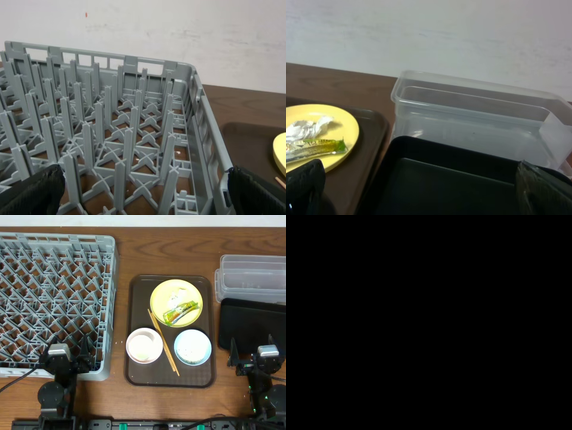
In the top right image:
Prompt: Estimate the distance between the fingertips and the small crinkled green-and-yellow snack wrapper located at column 290, row 152. (in metres) Round it. Use a full sentence.
Response: Distance from the claw tips to the small crinkled green-and-yellow snack wrapper located at column 290, row 152 is estimated at 0.26 meters.

